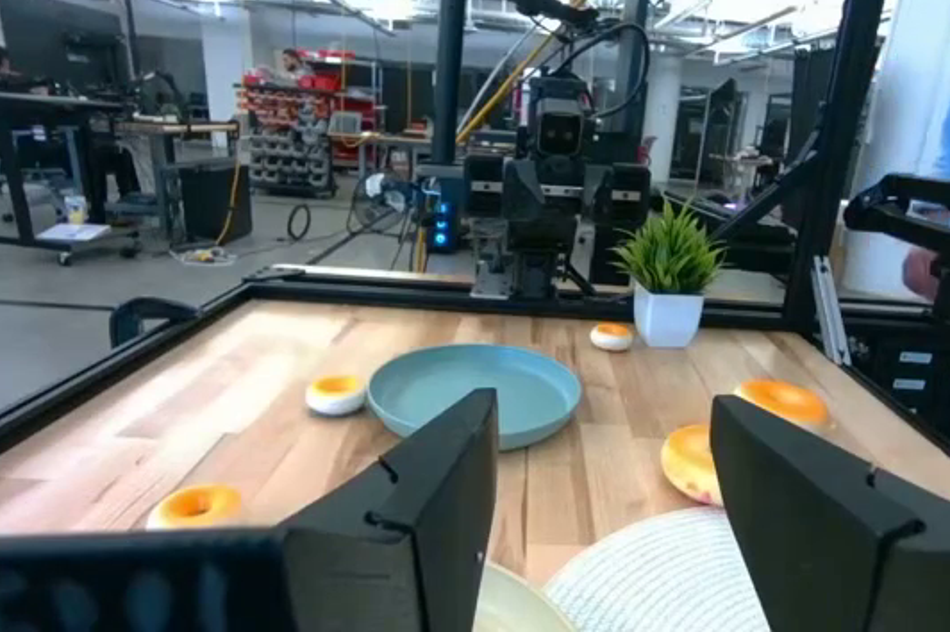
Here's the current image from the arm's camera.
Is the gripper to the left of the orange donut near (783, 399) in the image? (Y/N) Y.
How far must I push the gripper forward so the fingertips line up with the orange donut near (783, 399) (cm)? 32.2 cm.
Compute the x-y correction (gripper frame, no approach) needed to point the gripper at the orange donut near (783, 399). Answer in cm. Right by 17.0 cm / down by 16.8 cm.
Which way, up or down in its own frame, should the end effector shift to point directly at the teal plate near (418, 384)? Down.
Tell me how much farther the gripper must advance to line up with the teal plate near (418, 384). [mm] 365 mm.
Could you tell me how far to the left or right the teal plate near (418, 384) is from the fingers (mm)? Left by 137 mm.
